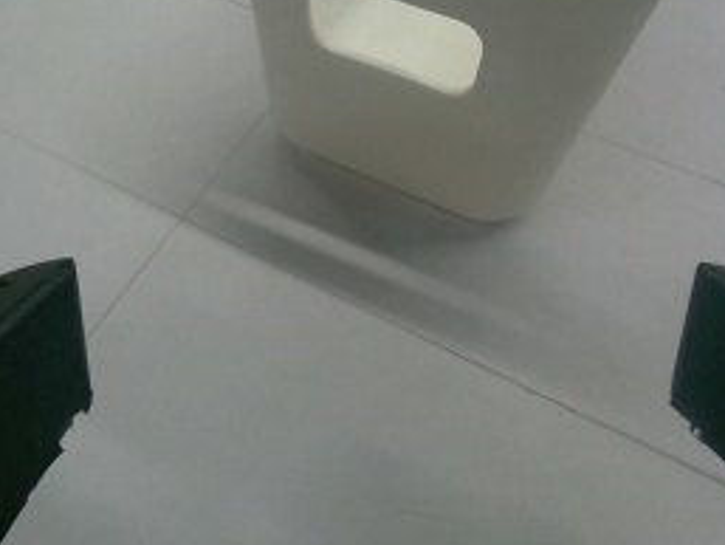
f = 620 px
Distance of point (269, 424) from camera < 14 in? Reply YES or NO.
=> YES.
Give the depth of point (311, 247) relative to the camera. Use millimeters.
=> It's about 183 mm away.
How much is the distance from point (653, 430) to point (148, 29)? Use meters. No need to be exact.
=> About 0.21 m, straight-line.
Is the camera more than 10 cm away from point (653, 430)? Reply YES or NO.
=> YES.
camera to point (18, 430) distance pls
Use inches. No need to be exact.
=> Somewhere near 3 in.
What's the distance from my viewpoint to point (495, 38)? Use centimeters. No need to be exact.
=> About 12 cm.
